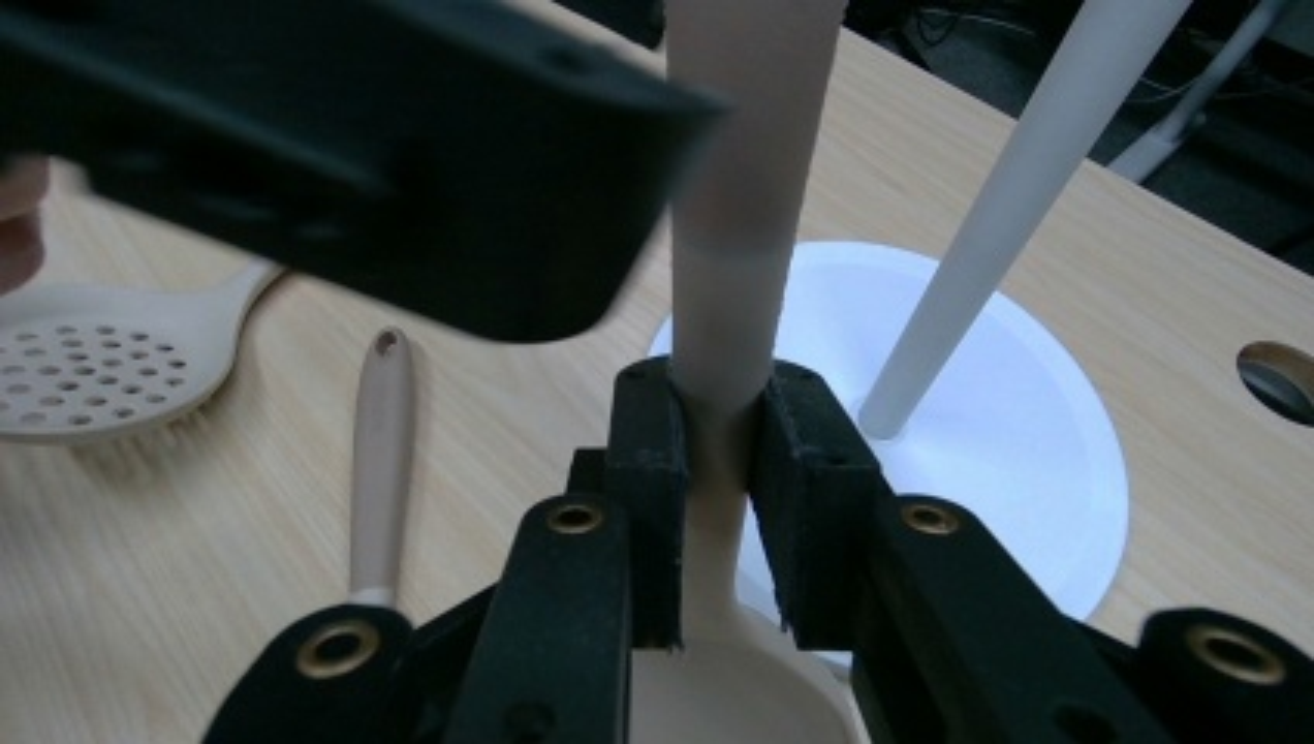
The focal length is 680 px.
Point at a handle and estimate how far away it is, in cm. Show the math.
Pixel: (385, 395)
Endpoints: (356, 466), (411, 469)
Span in pixels = sqrt((411 - 356)^2 + (469 - 466)^2) = 55 px
Real span: about 2.1 cm
Distance from the camera = focal length * real span / span in pixels = 680 * 2.1 / 55 = 26.0 cm
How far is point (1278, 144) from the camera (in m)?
1.461
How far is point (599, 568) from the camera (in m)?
0.064
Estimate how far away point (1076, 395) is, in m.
0.304
